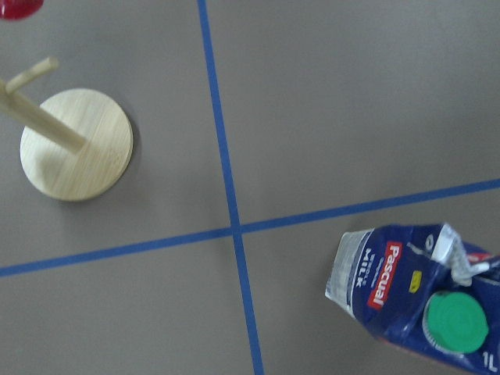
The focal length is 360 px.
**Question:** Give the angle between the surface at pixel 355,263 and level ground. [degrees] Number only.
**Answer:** 87

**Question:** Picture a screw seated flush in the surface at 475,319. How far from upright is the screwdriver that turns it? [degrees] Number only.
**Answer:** 10

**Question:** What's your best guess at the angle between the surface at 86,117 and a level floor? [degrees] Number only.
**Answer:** 0

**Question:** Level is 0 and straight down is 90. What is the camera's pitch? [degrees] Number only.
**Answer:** 80

